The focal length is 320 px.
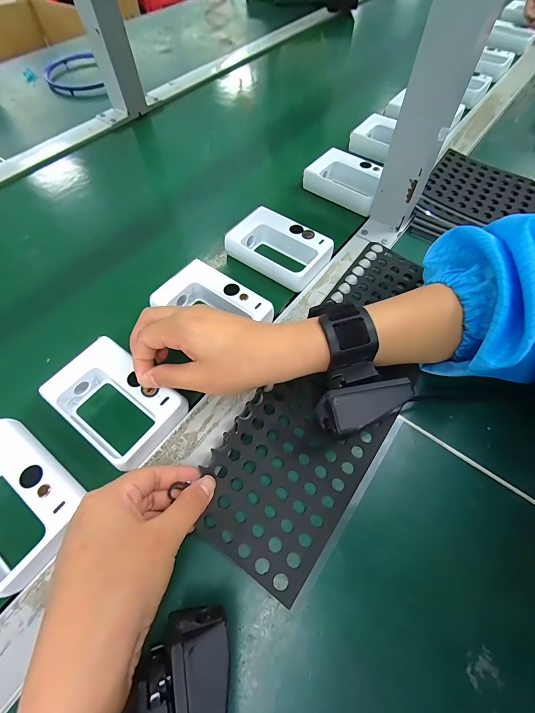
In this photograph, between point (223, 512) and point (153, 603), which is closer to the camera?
point (153, 603)

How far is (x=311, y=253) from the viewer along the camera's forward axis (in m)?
0.324

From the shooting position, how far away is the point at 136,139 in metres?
0.498

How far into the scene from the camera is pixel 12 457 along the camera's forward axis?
0.217 m

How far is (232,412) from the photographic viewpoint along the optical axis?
256 mm

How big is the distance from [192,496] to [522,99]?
0.741 m

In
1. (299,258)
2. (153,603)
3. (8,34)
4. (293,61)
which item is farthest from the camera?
(8,34)

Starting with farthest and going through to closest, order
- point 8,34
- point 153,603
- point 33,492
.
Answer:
point 8,34
point 33,492
point 153,603

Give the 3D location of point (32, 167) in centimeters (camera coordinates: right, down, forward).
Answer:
(-31.4, -25.4, 43.2)

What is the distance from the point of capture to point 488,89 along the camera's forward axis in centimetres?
51.9

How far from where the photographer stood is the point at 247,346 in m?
0.207

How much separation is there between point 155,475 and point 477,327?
0.240 m

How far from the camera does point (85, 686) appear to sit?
0.116 meters

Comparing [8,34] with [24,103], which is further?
[8,34]

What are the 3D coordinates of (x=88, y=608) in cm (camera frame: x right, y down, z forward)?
(-7.3, 10.3, 13.2)

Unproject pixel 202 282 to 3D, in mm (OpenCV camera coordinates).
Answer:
(-59, -68, 295)

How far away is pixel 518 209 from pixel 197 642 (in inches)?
18.58

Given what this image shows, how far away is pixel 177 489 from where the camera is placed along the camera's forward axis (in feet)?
0.717

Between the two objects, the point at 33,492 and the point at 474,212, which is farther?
the point at 474,212

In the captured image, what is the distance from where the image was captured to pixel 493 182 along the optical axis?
0.373m

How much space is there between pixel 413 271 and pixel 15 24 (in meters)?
1.285

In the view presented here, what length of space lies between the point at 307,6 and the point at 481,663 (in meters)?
1.001

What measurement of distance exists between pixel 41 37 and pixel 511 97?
1184mm
